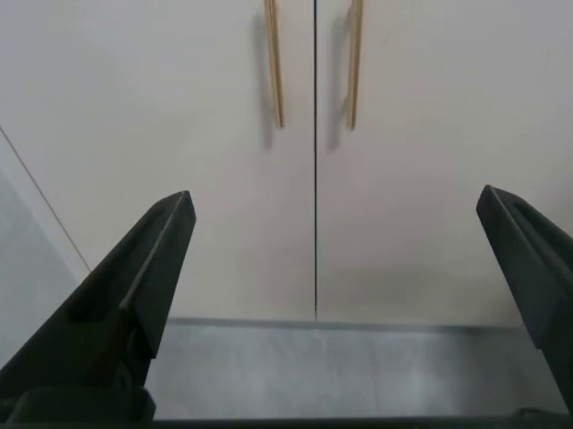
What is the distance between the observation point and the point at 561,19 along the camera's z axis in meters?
0.37

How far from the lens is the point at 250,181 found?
55.4 cm

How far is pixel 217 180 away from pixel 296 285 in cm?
28.3

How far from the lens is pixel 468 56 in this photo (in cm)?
40.3

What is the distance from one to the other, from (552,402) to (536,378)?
2.02 inches

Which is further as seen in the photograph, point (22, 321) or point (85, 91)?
point (22, 321)

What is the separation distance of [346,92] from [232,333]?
647 mm

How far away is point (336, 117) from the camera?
470mm

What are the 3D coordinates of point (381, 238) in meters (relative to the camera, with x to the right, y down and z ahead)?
(0.155, 0.039, 0.625)

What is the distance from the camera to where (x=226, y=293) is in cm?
77.9

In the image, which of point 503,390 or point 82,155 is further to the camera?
point 503,390

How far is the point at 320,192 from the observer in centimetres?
56.0

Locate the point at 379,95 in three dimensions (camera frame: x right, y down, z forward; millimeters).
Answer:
(107, -137, 444)

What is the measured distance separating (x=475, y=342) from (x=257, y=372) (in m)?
0.49

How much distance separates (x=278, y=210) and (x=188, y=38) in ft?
0.88

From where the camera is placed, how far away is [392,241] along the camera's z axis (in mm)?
628

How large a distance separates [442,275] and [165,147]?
51.2cm

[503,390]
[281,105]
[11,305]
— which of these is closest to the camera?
[281,105]

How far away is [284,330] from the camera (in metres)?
0.90

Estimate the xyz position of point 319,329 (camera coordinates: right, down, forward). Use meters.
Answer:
(0.077, 0.265, 0.894)

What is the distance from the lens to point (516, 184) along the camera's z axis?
522mm

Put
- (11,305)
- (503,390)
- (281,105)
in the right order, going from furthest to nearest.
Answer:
(503,390) → (11,305) → (281,105)

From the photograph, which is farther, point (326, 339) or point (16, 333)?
point (326, 339)
